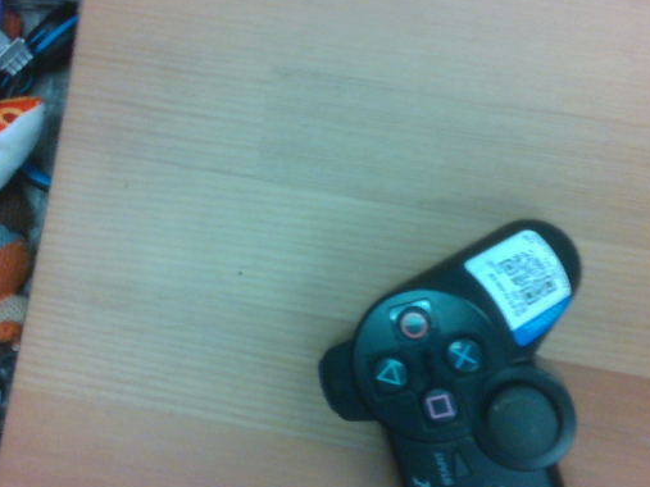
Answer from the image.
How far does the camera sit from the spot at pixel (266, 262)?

Seen from the camera, the spot at pixel (266, 262) lies at a depth of 0.291 m.

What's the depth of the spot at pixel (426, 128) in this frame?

The spot at pixel (426, 128) lies at roughly 0.294 m from the camera.

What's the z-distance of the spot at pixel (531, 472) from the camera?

Seen from the camera, the spot at pixel (531, 472) lies at a depth of 0.249 m.

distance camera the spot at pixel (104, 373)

The range from the camera to the spot at pixel (104, 373) is 0.290 m.

